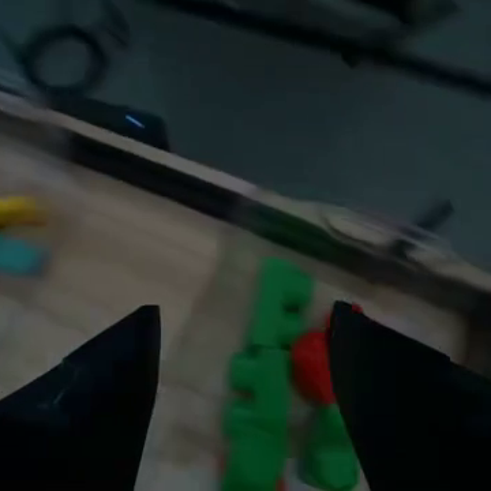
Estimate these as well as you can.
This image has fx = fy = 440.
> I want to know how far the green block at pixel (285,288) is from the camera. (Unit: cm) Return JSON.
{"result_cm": 31}
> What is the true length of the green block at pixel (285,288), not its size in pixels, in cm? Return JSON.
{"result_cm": 6}
